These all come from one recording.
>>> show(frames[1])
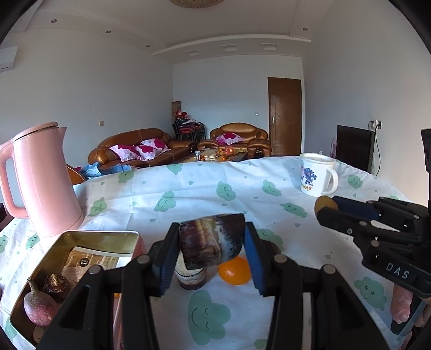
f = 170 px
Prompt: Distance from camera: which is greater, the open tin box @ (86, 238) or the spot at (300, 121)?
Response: the spot at (300, 121)

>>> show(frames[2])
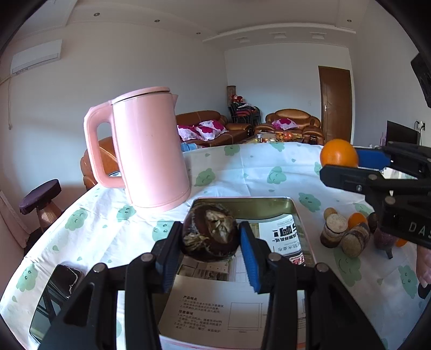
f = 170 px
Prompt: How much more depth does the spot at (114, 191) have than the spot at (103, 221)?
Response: approximately 8.0 cm

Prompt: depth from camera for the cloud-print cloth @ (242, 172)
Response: approximately 40.1 cm

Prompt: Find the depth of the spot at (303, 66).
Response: approximately 285.3 cm

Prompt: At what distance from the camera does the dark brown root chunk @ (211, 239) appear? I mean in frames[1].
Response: approximately 10.0 cm

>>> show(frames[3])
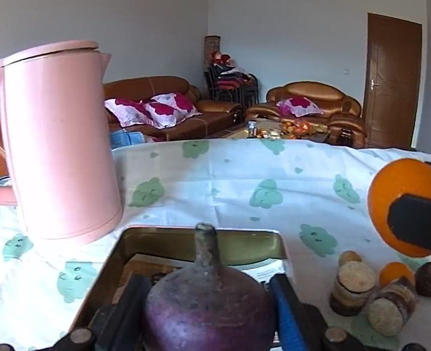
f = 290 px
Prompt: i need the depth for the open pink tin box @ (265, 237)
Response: approximately 25.3 cm

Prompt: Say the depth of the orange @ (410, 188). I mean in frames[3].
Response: approximately 9.6 cm

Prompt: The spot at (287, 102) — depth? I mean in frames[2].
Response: approximately 352.3 cm

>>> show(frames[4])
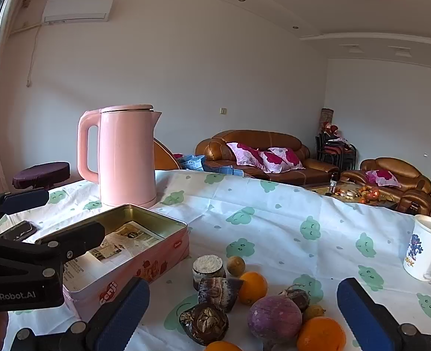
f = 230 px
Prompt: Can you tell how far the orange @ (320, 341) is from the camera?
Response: approximately 14.1 cm

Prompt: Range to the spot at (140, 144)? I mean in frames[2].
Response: approximately 26.0 cm

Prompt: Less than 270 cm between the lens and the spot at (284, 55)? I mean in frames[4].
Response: no

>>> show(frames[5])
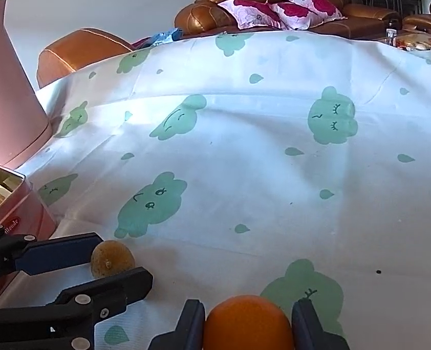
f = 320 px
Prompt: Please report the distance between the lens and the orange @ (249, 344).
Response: approximately 9.4 cm

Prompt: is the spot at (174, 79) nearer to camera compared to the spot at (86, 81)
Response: yes

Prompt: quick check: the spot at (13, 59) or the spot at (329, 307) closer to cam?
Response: the spot at (329, 307)

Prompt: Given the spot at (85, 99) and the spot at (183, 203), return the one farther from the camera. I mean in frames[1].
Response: the spot at (85, 99)

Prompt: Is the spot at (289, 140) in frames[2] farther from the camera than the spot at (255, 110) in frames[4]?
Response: no

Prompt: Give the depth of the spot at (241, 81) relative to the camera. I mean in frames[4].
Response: approximately 317.2 cm

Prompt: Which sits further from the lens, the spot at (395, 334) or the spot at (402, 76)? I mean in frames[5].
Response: the spot at (402, 76)

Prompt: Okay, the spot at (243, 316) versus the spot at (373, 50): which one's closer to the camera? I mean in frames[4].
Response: the spot at (243, 316)

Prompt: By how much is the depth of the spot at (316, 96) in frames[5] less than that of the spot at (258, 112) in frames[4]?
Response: 318.4 cm

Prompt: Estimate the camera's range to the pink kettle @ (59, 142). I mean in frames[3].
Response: approximately 26.9 cm

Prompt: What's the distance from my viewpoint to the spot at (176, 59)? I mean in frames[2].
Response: approximately 259.6 cm

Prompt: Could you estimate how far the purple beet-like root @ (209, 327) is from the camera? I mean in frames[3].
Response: approximately 7.9 cm

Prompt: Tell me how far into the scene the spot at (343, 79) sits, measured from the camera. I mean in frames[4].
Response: approximately 393.1 cm

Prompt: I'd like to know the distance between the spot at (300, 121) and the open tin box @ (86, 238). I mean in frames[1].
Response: approximately 462.0 cm

